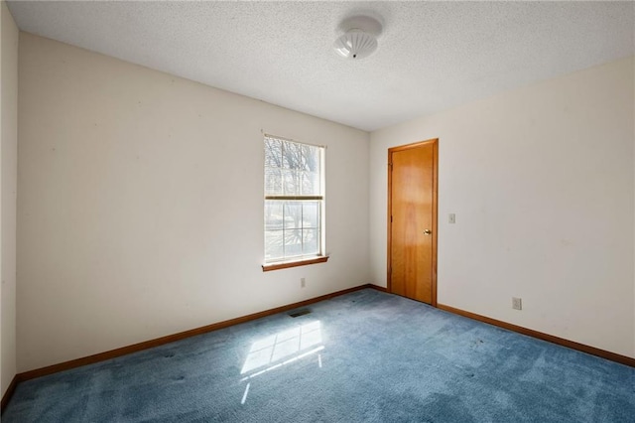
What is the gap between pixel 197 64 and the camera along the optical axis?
96.5 inches

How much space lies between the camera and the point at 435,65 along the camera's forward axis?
8.02ft

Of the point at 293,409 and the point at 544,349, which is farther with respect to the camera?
the point at 544,349

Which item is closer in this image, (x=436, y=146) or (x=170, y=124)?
(x=170, y=124)

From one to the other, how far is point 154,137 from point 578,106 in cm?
389

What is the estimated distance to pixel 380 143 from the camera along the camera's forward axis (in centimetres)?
438

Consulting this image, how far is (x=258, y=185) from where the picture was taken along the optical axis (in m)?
3.25

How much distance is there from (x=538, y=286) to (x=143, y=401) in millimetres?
3510

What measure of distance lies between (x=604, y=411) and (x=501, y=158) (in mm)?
2255

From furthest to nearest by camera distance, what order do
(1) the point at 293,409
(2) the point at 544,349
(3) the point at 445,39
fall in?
(2) the point at 544,349 → (3) the point at 445,39 → (1) the point at 293,409

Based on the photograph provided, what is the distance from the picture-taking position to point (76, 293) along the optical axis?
7.27ft

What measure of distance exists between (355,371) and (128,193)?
2411 mm

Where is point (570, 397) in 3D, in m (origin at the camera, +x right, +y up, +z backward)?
(1.71, -1.26, -1.89)

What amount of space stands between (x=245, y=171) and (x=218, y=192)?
39 cm

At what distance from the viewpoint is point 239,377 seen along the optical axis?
209 centimetres

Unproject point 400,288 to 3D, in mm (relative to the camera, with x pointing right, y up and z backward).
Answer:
(1212, -1125, -4082)

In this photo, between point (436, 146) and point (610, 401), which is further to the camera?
point (436, 146)

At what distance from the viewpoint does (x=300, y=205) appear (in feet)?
12.2

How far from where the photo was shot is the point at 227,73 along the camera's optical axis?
2627mm

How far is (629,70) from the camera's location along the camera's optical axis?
2.30m

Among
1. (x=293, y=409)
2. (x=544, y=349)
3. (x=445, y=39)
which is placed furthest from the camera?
(x=544, y=349)

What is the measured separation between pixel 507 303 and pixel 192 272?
330cm

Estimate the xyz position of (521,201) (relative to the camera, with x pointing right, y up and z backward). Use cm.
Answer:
(211, 11, -289)
